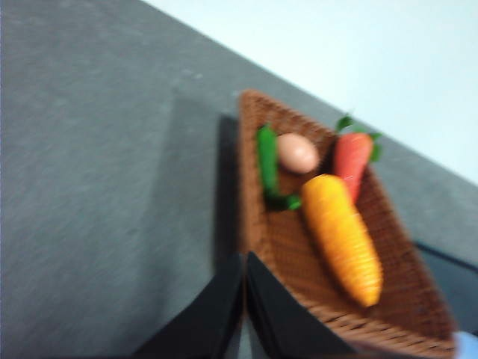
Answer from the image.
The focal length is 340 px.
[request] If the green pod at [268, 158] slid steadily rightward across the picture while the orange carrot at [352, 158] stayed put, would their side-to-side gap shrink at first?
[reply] yes
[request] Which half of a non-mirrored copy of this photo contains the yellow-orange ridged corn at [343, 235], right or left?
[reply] right
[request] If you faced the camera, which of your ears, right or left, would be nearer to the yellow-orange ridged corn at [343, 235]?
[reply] left
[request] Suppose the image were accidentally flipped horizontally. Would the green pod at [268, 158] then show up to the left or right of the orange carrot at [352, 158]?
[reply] right
